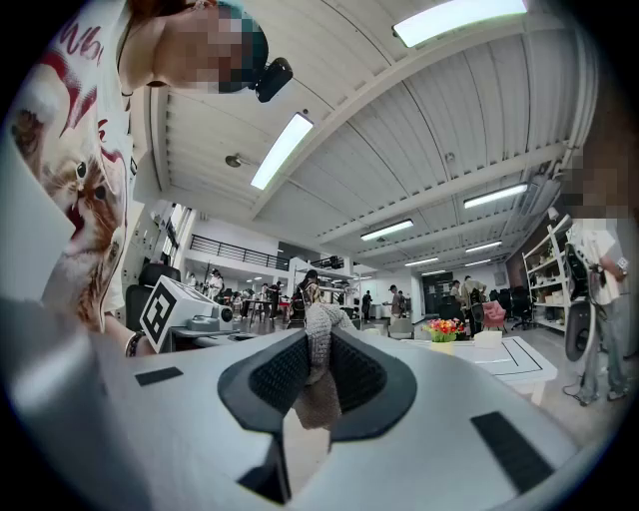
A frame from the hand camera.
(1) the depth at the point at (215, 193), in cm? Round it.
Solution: 252 centimetres
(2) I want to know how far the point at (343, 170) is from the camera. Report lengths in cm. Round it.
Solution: 210 centimetres
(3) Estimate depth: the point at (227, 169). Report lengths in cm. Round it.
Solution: 201 centimetres
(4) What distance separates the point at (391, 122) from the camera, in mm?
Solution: 1311 millimetres
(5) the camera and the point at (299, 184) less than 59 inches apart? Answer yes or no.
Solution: no
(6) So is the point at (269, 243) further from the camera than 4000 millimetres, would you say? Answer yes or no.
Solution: yes
